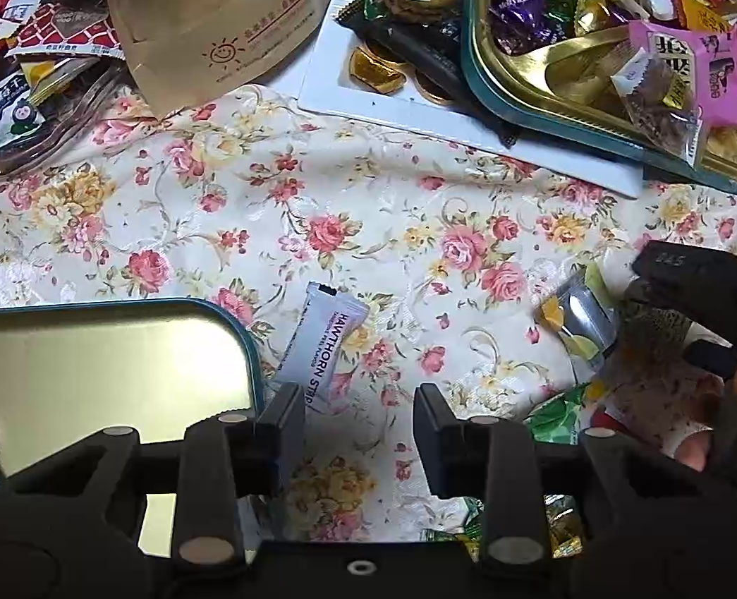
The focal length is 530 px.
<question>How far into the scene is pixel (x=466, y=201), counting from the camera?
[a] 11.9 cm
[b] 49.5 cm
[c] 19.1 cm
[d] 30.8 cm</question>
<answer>d</answer>
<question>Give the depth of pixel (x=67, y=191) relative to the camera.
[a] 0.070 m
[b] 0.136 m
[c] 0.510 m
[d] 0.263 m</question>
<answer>d</answer>
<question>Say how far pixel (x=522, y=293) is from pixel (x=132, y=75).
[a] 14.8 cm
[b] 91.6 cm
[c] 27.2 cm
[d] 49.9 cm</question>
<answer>c</answer>
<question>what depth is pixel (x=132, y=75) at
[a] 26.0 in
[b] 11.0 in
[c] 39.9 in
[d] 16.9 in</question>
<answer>b</answer>
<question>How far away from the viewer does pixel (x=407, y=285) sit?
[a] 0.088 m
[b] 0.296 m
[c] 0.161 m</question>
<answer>b</answer>
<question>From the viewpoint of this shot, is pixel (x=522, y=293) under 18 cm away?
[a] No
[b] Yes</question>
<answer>a</answer>
